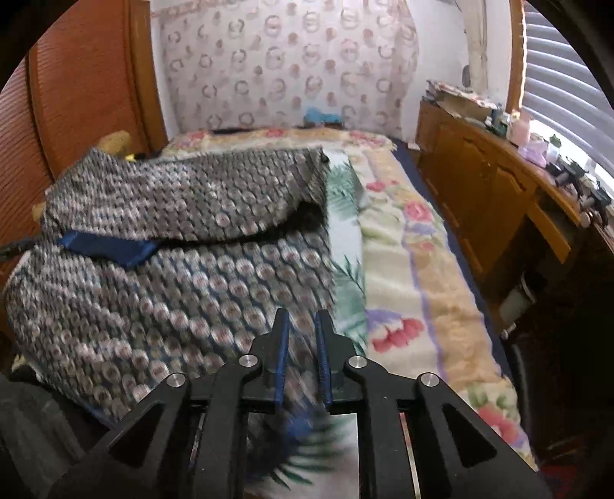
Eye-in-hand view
Do you see a bed anywhere?
Yes
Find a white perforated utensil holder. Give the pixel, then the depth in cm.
Can't see any white perforated utensil holder
